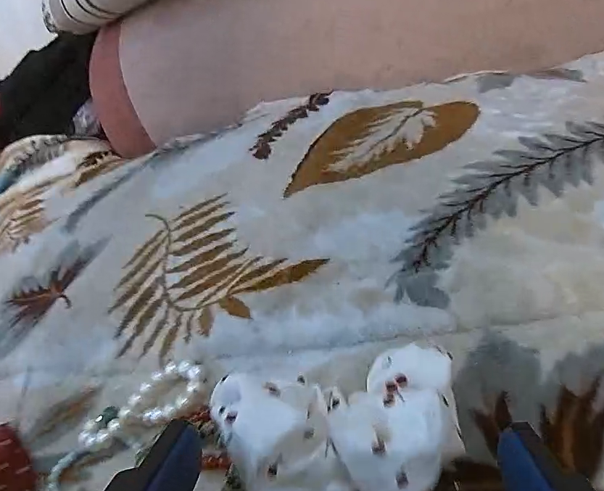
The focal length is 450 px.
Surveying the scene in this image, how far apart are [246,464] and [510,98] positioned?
0.342m

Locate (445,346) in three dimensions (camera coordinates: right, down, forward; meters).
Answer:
(0.063, 0.044, 0.186)

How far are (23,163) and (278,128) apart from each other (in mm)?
463

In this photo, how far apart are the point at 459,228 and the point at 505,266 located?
4.0 centimetres

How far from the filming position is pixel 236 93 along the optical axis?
1.646 feet

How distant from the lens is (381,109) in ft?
1.237

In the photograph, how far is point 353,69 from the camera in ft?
1.493

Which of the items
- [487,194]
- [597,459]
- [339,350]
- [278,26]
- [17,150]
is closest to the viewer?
[597,459]

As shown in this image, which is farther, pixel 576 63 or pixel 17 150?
pixel 17 150

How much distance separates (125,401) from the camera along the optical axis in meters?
0.226

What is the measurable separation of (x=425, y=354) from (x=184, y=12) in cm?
49.2

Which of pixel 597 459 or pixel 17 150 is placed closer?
pixel 597 459

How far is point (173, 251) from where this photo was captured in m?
0.318

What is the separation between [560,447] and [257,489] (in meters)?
0.112

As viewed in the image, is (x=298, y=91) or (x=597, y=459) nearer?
(x=597, y=459)

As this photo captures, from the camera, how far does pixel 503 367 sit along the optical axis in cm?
16.8

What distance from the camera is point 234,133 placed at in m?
0.456

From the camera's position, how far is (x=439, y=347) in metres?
0.187

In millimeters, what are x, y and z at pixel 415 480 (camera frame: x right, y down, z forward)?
(31, 66, 110)

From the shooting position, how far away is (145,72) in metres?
0.514

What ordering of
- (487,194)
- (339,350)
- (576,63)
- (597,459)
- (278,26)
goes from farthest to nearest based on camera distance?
1. (278,26)
2. (576,63)
3. (487,194)
4. (339,350)
5. (597,459)

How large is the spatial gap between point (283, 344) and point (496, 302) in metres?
0.106

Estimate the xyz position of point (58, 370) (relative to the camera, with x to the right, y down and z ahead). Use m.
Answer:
(-0.168, 0.078, 0.262)
